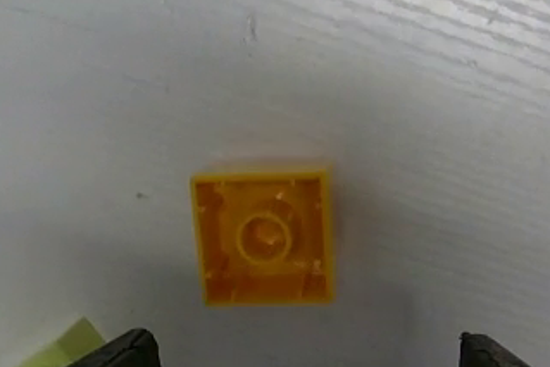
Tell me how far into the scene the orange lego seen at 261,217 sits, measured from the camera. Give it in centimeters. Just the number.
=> 15.9
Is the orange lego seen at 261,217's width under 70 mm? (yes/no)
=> yes
